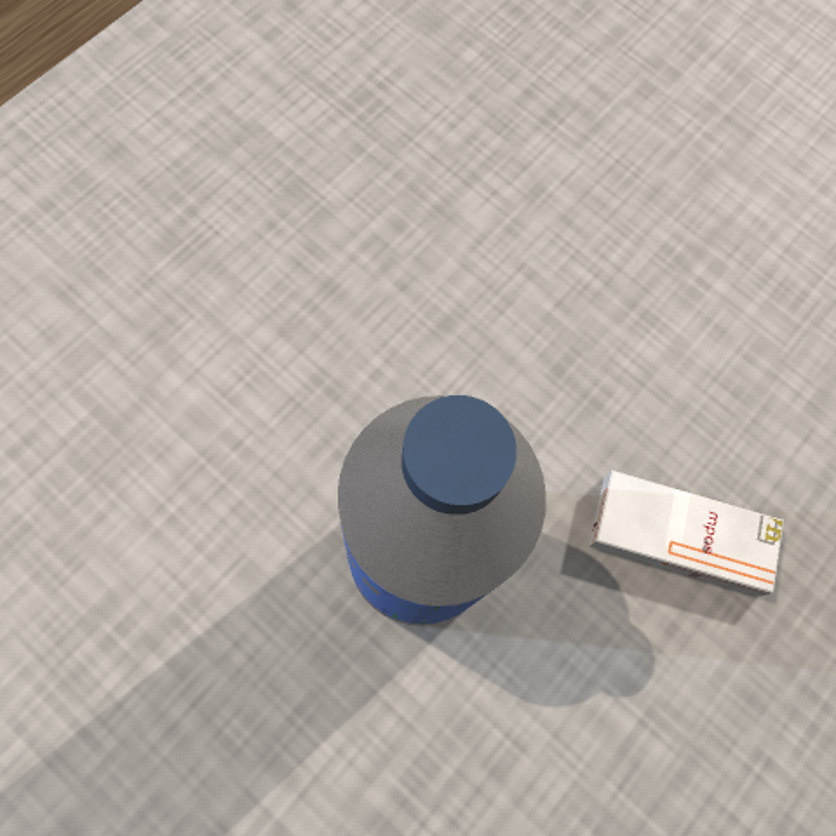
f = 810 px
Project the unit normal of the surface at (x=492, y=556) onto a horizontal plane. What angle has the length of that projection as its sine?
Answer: 60°
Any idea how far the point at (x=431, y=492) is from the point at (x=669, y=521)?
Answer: 20.9 cm
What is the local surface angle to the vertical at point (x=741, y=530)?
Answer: 90°
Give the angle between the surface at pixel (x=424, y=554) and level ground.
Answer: 60°
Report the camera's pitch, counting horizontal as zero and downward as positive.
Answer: 72°
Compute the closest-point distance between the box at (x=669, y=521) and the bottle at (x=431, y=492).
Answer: 4.7 cm
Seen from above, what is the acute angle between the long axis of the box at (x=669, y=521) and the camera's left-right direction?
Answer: 16°
